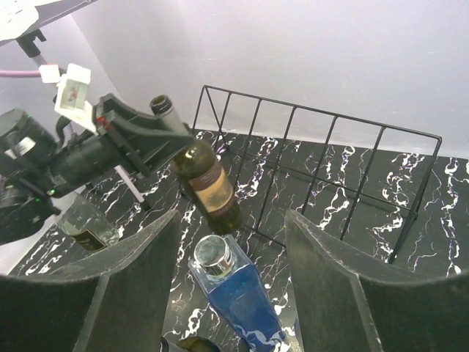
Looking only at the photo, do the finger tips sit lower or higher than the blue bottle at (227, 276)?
higher

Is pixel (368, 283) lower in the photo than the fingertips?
yes

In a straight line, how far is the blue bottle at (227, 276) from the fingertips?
approximately 0.161 m

